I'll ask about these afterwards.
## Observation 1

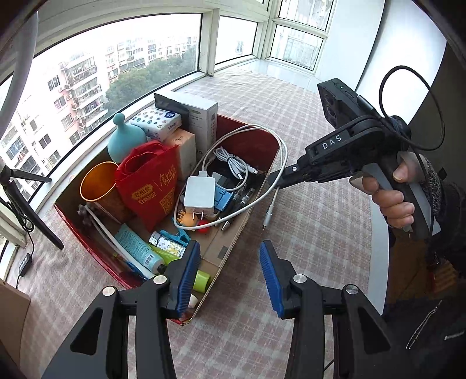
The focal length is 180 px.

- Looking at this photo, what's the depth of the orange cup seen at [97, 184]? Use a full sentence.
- From the viewpoint of this photo, the orange cup seen at [97, 184] is 21.7 centimeters away.
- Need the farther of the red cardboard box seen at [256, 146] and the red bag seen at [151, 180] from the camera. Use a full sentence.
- Ranking the red cardboard box seen at [256, 146] and the red bag seen at [151, 180] by depth, the farther comes out as the red cardboard box.
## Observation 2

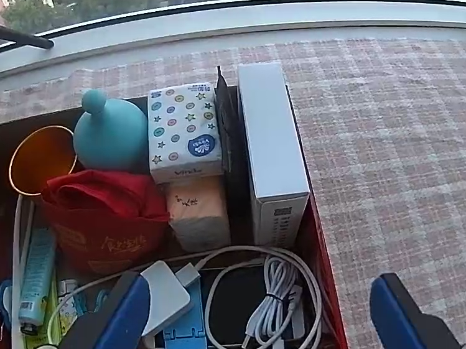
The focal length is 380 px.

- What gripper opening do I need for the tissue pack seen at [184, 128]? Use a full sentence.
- The span of the tissue pack seen at [184, 128] from edge to edge is 5.1 centimeters.
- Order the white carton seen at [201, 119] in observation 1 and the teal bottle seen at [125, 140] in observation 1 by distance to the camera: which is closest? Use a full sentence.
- Out of the white carton seen at [201, 119] in observation 1 and the teal bottle seen at [125, 140] in observation 1, closest to the camera is the teal bottle.
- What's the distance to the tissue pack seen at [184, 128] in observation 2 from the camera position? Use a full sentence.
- The depth of the tissue pack seen at [184, 128] in observation 2 is 26.8 centimeters.
